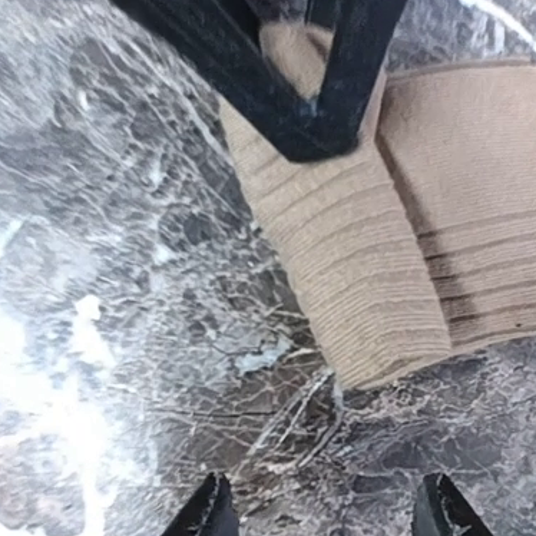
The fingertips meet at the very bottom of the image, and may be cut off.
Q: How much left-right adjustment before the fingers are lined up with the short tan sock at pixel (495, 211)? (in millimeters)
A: right by 47
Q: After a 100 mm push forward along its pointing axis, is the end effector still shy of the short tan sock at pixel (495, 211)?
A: No.
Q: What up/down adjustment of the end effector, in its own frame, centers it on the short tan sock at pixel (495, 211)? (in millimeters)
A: up by 43
